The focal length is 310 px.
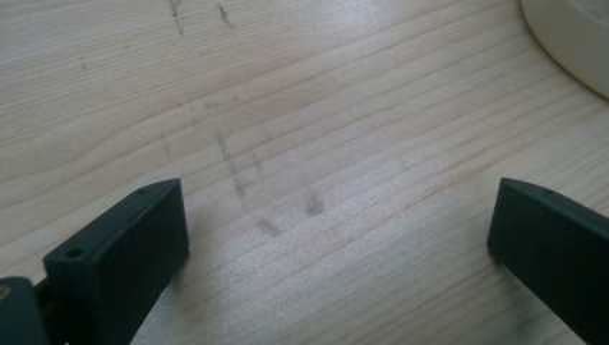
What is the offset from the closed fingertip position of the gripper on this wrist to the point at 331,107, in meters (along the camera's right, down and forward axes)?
(0.001, -0.033, 0.010)

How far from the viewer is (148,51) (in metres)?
0.14

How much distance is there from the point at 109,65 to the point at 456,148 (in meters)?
0.15

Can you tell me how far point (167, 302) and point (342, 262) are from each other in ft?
0.18

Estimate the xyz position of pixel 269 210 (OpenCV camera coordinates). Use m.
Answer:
(-0.012, 0.013, 0.105)

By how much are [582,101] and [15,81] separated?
233 mm

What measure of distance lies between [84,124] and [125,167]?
0.03 m

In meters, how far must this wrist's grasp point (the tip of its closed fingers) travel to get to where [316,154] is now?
0.01

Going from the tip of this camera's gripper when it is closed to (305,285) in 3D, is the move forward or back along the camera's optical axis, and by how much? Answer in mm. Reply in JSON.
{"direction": "back", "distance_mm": 19}

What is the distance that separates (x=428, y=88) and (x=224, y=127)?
0.274 ft

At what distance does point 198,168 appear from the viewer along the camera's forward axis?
111mm

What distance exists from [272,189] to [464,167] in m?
0.07

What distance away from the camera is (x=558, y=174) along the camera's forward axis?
11.1cm

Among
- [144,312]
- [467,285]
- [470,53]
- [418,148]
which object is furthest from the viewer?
[470,53]

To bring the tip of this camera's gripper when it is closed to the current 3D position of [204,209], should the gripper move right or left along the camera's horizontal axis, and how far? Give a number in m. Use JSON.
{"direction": "left", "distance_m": 0.043}

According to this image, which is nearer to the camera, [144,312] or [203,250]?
[144,312]

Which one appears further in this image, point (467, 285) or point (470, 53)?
point (470, 53)

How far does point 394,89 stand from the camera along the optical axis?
0.13 metres

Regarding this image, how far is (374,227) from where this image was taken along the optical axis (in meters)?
0.10

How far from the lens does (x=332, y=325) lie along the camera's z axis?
9.0 cm

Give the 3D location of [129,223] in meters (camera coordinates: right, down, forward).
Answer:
(-0.036, 0.010, 0.063)

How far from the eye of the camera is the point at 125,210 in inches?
2.66

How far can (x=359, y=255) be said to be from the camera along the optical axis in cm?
9.8

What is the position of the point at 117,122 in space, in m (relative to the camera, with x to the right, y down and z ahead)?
(-0.073, -0.019, 0.120)

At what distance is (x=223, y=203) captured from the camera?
0.11 m

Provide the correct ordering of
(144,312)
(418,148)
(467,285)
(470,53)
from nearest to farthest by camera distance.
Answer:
(144,312), (467,285), (418,148), (470,53)

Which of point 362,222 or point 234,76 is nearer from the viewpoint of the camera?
point 362,222
